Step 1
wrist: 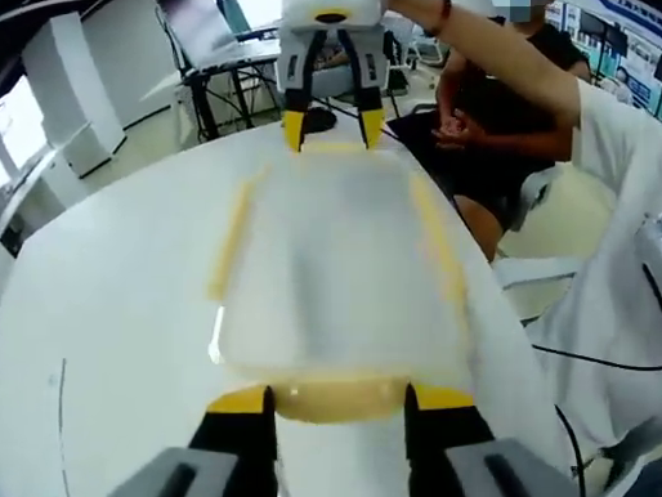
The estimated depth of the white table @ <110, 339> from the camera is 238 millimeters.
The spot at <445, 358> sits 194 millimeters from the camera.
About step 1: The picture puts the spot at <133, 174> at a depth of 495 millimeters.
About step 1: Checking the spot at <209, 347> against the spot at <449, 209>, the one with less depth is the spot at <209, 347>.
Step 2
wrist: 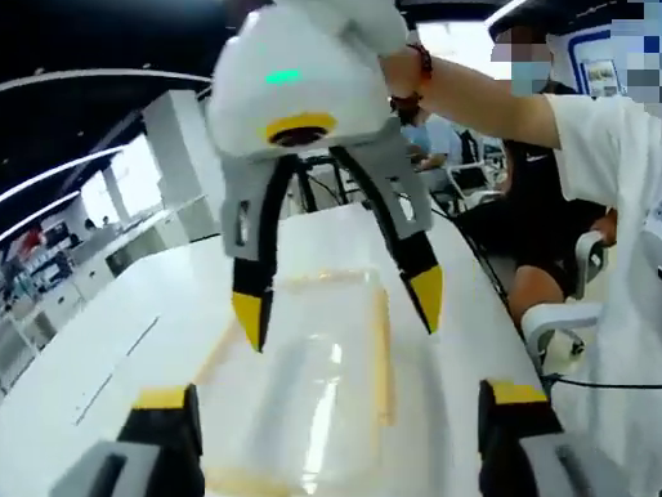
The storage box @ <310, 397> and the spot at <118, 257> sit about 3118 millimeters from each other.
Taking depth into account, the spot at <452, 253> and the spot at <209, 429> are 389 millimeters apart.
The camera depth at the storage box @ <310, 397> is 224 millimeters.
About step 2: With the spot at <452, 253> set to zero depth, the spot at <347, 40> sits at -307 millimeters.
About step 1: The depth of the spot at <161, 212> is 375 millimeters.
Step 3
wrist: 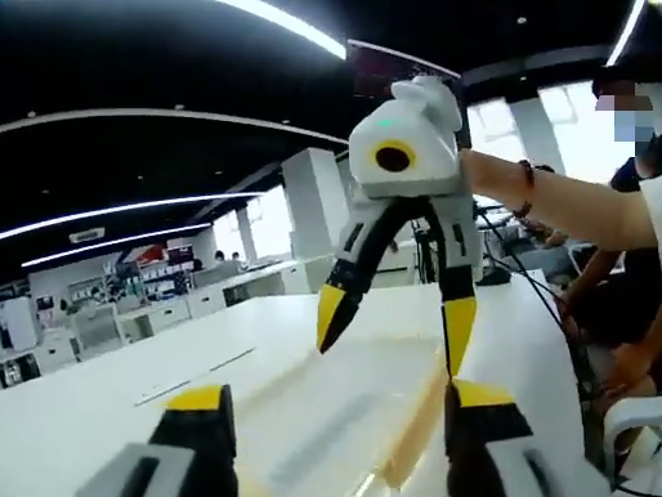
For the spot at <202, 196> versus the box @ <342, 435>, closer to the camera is the box @ <342, 435>.
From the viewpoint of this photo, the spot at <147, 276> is 4728 millimeters away.
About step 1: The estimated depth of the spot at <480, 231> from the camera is 567 millimeters.
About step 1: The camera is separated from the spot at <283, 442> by 170 millimeters.
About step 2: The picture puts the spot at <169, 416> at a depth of 65 millimeters.
